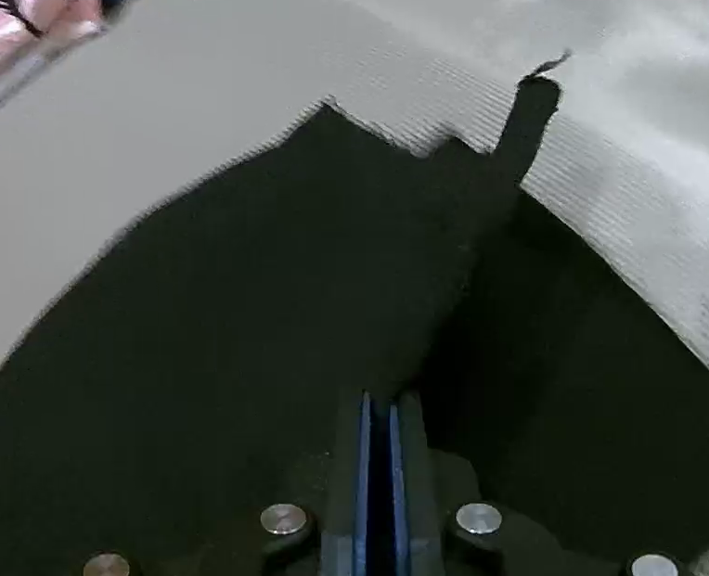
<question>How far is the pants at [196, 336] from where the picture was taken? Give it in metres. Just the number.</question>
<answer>0.195</answer>
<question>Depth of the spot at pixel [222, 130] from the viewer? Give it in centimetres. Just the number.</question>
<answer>29.1</answer>
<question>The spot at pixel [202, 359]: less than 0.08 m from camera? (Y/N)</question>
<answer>N</answer>
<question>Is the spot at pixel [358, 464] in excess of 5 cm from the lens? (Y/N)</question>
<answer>Y</answer>
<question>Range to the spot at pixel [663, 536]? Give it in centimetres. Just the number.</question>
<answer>13.5</answer>
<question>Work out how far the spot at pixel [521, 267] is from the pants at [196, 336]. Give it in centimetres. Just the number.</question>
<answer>11.7</answer>
